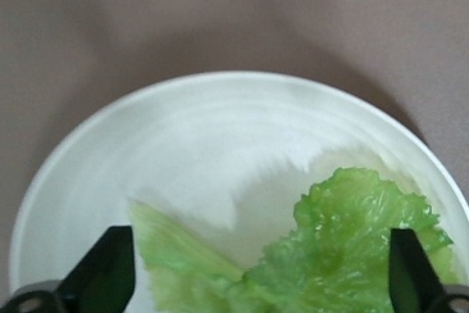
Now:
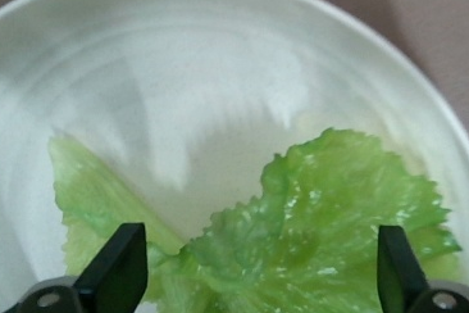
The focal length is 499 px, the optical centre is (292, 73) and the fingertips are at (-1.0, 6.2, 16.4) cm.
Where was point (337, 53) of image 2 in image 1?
[336, 111]
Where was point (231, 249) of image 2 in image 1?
[280, 271]
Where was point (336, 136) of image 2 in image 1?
[344, 173]
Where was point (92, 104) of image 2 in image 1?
[155, 176]
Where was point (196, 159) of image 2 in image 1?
[240, 205]
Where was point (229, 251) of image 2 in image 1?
[279, 272]
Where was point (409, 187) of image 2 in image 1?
[405, 203]
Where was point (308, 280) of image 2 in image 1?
[340, 283]
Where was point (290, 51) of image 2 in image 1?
[300, 115]
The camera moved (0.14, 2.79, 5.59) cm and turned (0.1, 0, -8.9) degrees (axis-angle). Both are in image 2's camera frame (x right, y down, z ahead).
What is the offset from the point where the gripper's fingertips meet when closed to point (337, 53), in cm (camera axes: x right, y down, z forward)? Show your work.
In image 1: (336, 111)
Lens distortion: small
With the camera's turn undone = (336, 111) rotated by (-0.1, 0, 8.9) degrees = (330, 118)
Parallax in y = 118 − 53 = 65 px
Pixels from centre = 118 − 73 = 45 px
Depth = (focal length × move down − pixels from centre × move ahead) ÷ parallax = (499 × 2.79 − 45 × 5.59) ÷ 65 = (1392.21 − 251.55) ÷ 65 = 1140.66 ÷ 65 = 17.5 cm
Right of the camera = (x − centre x) × depth ÷ focal length = (337 − 292) × 17.5 ÷ 499 = 1.6 cm
Down from the camera = (y − centre y) × depth ÷ focal length = (53 − 73) × 17.5 ÷ 499 = -0.7 cm
From the fingertips = (right, down, depth) − fingertips = (1.6, -0.7, 17.5) − (-1.0, 6.2, 16.4) = (2.6, -6.9, 1.1) cm
Between the fingers? no
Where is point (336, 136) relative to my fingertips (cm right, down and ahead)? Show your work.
In image 1: (344, 173)
Lens distortion: small
With the camera's turn undone = (344, 173) rotated by (-0.1, 0, 8.9) degrees = (328, 181)
Parallax in y = 181 − 136 = 45 px
Pixels from centre = 181 − 73 = 108 px
Depth = (focal length × move down − pixels from centre × move ahead) ÷ parallax = (499 × 2.79 − 108 × 5.59) ÷ 45 = (1392.21 − 603.72) ÷ 45 = 788.49 ÷ 45 = 17.5 cm
Right of the camera = (x − centre x) × depth ÷ focal length = (336 − 292) × 17.5 ÷ 499 = 1.5 cm
Down from the camera = (y − centre y) × depth ÷ focal length = (136 − 73) × 17.5 ÷ 499 = 2.2 cm
From the fingertips = (right, down, depth) − fingertips = (1.5, 2.2, 17.5) − (-1.0, 6.2, 16.4) = (2.5, -4.0, 1.1) cm
Between the fingers? no
